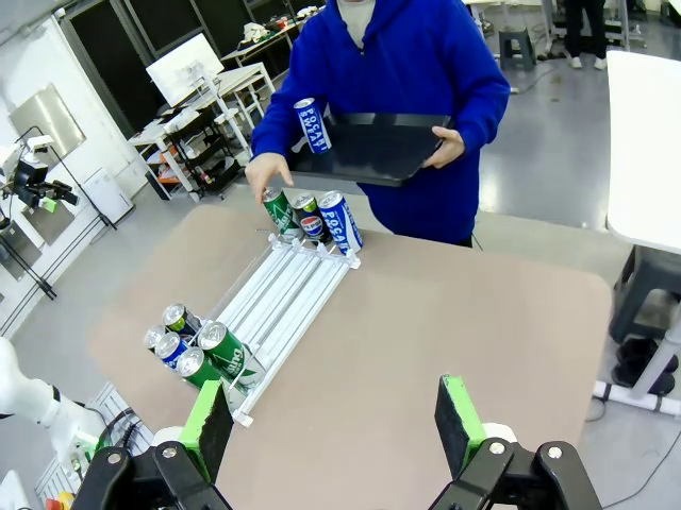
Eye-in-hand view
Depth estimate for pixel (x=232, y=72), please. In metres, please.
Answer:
It's about 3.310 metres away.
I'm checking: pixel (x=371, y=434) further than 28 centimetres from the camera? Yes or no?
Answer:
Yes
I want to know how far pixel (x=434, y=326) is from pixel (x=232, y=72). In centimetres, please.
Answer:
That's roughly 354.0 centimetres.
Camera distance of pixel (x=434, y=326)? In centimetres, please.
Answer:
Estimated at 61.1 centimetres.
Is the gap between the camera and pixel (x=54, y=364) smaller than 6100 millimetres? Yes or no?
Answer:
Yes
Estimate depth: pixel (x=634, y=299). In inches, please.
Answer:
43.4 inches from the camera.
